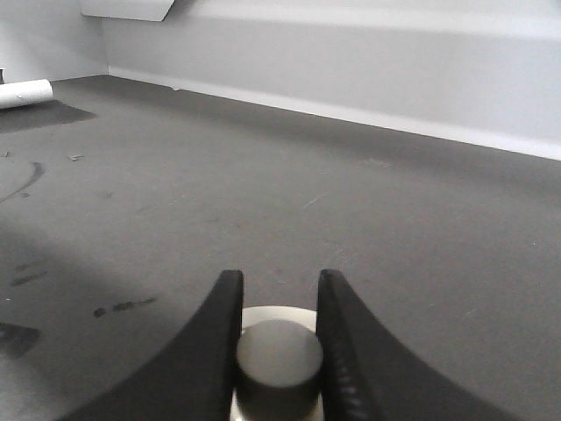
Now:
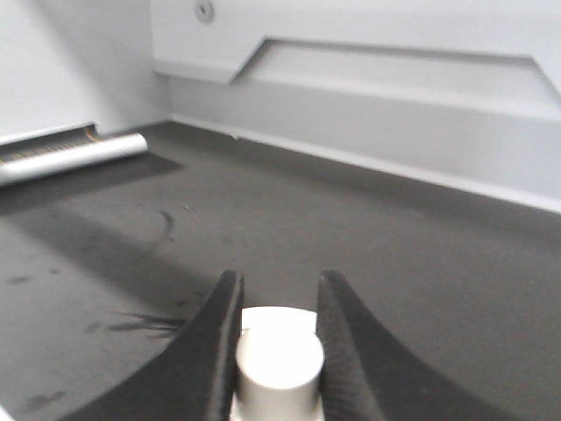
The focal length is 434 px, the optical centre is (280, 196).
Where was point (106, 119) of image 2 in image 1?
[17, 67]
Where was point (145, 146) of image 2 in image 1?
[49, 93]
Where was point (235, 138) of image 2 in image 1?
[175, 89]
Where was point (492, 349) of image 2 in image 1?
[470, 347]
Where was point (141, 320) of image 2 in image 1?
out of view
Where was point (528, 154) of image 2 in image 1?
[525, 85]
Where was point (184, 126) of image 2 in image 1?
[119, 79]
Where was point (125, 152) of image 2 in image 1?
[23, 99]
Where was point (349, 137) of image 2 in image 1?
[305, 79]
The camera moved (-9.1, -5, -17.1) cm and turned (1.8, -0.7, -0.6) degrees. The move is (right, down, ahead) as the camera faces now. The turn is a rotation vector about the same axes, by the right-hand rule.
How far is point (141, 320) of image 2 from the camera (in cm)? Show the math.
Same point in image 1: out of view, so can't triangulate
Estimated depth: about 44.4 cm
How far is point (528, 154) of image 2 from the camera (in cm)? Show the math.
Same point in image 1: (525, 85)
Lens distortion: small
Without the rotation = (525, 85) rotated by (-1.8, 0.7, 0.6) degrees = (531, 101)
Parallax in y = 101 - 154 = -53 px
Pixels from centre = 101 - 196 = -95 px
Depth = (focal length * move down - pixels from centre * move ahead) / parallax = (434 * (-5) - (-95) * (-17.1)) / (-53) = (-2170 - 1624.5) / (-53) = -3794.5 / (-53) = 71.6 cm
